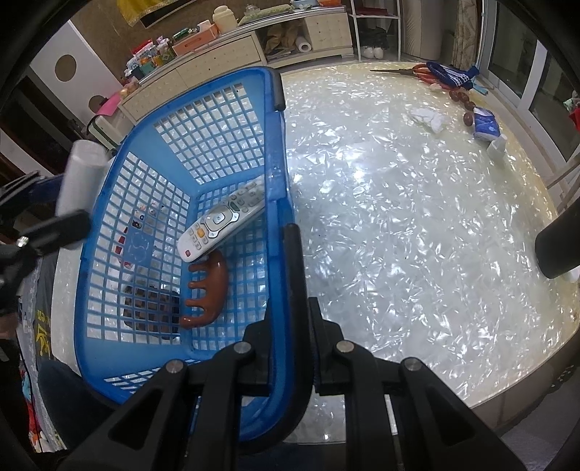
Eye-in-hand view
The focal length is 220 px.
Operator: Please report the distance between the lens and pixel (153, 327). In cm, please. Tell me briefly.
Robot: Close to 18 cm.
Operator: Please report the distance between the lens and pixel (340, 154). In cm, please. Tell me briefly.
Robot: Close to 26 cm.
Operator: Please report the distance between the lens and pixel (130, 366). In cm, please. Tell me briefly.
Robot: Close to 13 cm.
